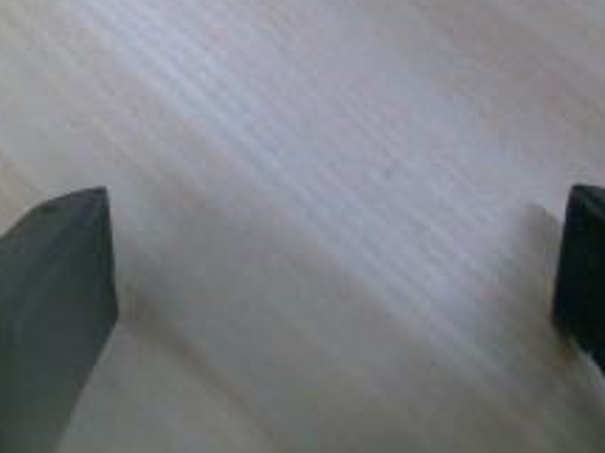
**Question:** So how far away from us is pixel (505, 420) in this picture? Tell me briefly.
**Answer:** Close to 10.6 cm.

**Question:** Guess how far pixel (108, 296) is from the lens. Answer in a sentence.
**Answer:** The depth is 10.7 cm.

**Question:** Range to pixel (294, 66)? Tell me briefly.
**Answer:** Around 11.5 cm.

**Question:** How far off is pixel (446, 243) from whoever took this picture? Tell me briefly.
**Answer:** About 11.0 cm.

